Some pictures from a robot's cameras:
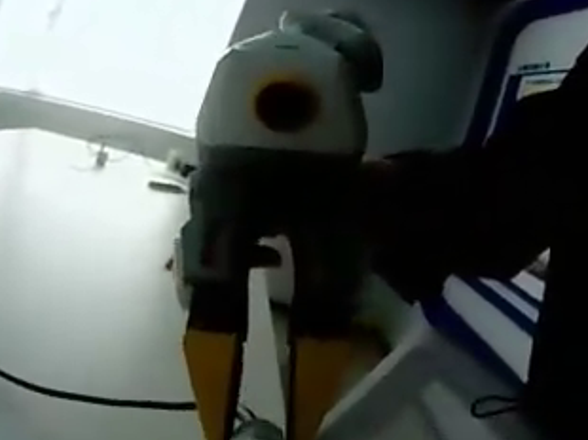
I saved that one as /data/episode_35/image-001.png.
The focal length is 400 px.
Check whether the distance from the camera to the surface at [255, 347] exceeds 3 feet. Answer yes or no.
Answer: no
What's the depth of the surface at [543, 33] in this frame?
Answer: 6 feet
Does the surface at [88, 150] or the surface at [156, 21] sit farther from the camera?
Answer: the surface at [156, 21]
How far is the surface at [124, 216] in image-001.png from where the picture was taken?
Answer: 3 feet
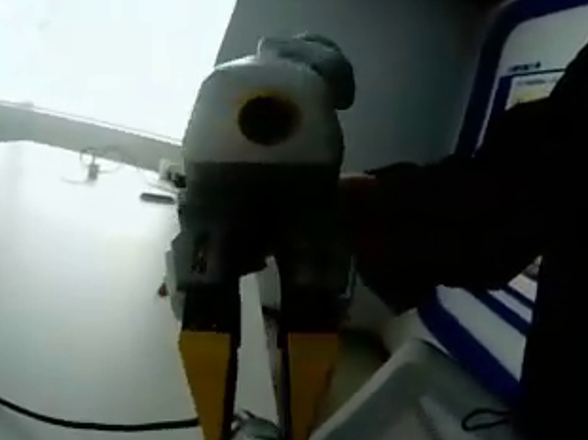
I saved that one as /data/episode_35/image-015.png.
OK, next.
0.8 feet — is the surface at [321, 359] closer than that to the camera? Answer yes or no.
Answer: yes
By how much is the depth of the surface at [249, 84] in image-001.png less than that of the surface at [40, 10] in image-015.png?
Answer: 6 feet
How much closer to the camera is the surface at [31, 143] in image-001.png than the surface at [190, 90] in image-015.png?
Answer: 3 feet
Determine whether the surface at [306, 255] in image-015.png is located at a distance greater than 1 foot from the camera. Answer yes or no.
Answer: no
